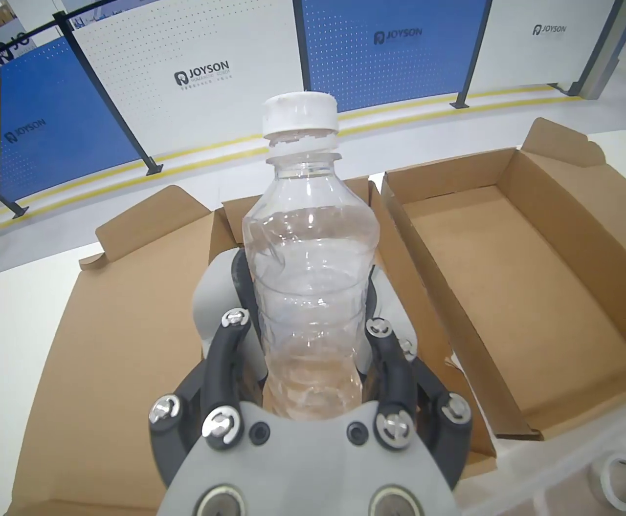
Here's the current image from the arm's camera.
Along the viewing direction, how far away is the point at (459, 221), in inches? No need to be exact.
14

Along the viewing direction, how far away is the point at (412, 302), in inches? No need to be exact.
10

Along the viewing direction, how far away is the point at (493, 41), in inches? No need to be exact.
68

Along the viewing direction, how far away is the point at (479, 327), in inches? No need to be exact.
10

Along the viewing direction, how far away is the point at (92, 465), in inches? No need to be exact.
8

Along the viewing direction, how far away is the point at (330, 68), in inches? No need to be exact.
70

